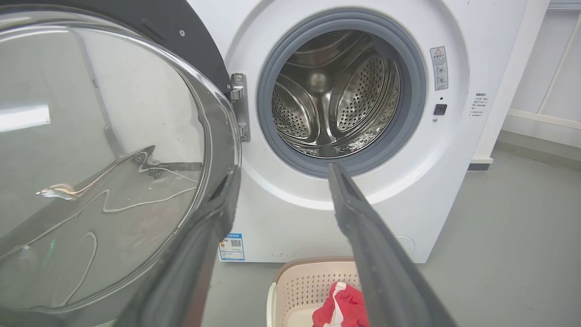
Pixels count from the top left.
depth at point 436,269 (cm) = 66.4
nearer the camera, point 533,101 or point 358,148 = point 358,148
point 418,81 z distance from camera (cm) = 42.9
